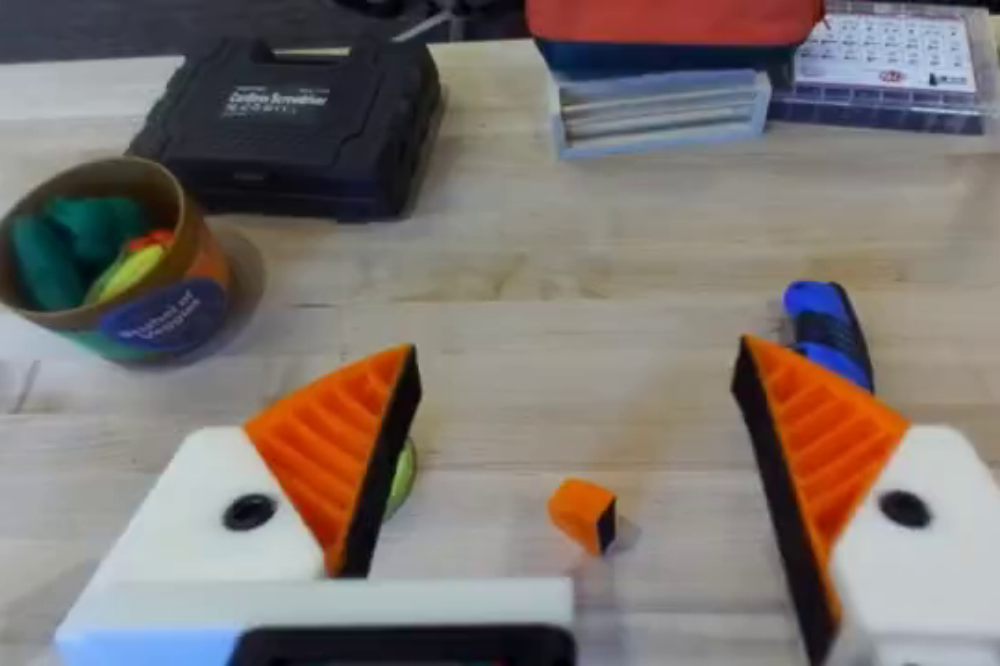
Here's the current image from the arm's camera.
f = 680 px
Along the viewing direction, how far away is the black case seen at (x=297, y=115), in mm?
Maybe 565 mm.
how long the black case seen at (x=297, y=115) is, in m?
Roughly 0.241 m.
